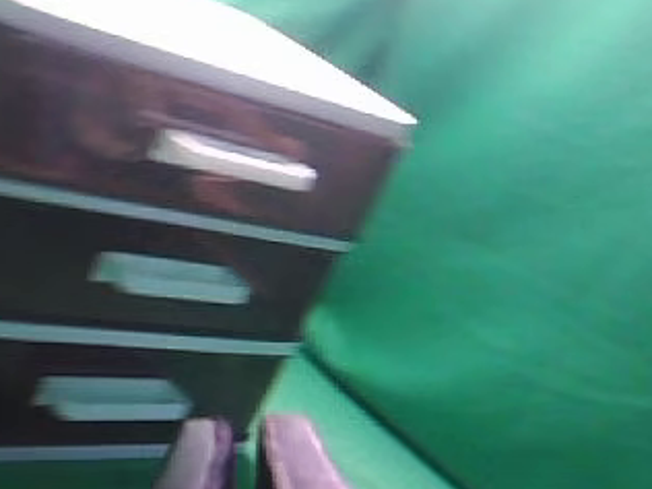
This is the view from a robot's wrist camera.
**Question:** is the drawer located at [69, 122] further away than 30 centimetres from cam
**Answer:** Yes.

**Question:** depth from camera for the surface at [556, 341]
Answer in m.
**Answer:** Estimated at 0.856 metres.

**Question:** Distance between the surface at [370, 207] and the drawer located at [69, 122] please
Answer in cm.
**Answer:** Estimated: 25.5 centimetres.

